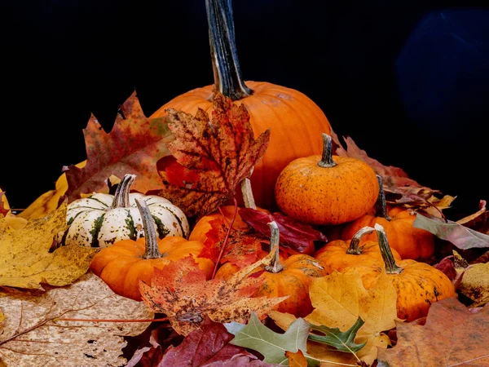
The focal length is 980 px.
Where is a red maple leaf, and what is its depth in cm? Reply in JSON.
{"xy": [209, 156], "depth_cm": 68.0}
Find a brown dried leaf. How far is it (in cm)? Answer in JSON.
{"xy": [204, 296], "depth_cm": 55.8}
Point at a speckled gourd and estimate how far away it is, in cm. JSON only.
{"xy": [119, 217], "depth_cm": 68.9}
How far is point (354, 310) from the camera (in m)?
0.560
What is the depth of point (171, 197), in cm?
71.1
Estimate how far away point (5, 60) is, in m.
1.019
